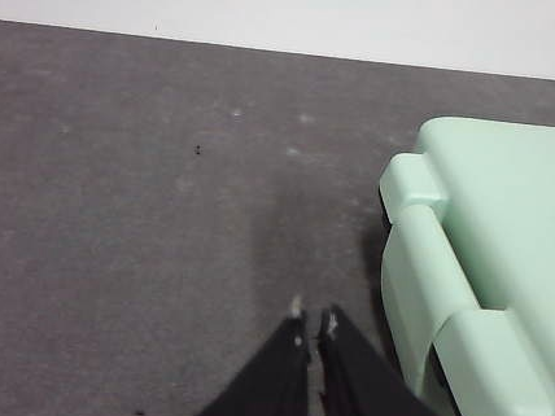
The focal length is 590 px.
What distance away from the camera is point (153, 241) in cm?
35.9

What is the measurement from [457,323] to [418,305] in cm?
3.5

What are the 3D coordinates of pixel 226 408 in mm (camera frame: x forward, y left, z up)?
(84, 7, -28)

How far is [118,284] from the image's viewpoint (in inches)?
12.76

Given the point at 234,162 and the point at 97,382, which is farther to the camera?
the point at 234,162

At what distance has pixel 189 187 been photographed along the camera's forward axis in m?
0.42

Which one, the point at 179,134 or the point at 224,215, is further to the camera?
the point at 179,134

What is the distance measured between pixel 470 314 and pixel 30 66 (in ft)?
1.63

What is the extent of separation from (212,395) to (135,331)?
54 millimetres

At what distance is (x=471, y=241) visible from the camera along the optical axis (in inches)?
9.99

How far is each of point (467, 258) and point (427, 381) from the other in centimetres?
5.5

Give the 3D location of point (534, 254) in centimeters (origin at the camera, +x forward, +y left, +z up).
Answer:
(23.2, -10.4, -1.9)

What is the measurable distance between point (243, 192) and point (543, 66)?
511 millimetres

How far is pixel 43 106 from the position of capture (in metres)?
0.50

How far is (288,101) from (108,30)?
0.25 meters

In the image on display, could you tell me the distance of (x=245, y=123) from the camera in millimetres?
516

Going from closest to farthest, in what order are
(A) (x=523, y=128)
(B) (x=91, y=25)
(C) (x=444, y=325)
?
(C) (x=444, y=325) < (A) (x=523, y=128) < (B) (x=91, y=25)

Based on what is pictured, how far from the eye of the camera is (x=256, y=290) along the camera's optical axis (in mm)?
331

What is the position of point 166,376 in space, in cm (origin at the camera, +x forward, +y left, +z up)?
(27.7, 5.0, -7.7)

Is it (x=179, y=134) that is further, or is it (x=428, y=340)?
(x=179, y=134)

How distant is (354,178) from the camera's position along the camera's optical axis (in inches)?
17.89

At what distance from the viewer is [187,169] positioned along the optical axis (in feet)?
1.44

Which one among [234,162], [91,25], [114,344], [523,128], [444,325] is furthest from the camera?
[91,25]
